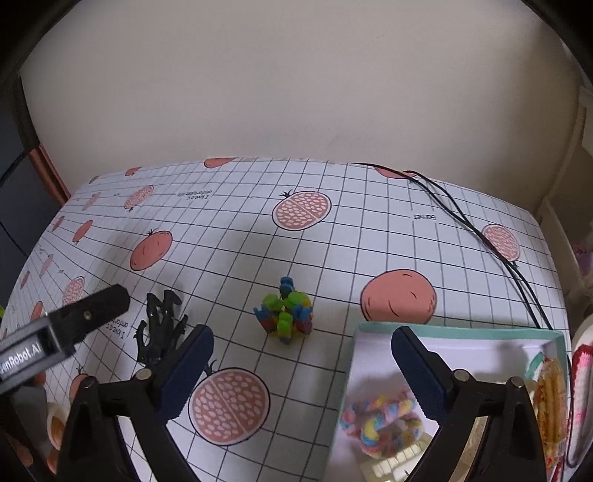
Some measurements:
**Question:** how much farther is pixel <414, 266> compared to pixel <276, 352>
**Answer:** 0.032 m

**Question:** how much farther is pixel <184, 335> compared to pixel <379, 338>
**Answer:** 0.025 m

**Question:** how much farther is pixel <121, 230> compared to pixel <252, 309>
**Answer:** 0.096 m

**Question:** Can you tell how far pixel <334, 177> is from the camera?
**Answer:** 0.286 m

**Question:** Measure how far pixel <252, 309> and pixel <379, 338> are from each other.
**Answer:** 0.106 m

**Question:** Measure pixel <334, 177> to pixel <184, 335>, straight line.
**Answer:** 0.256 m

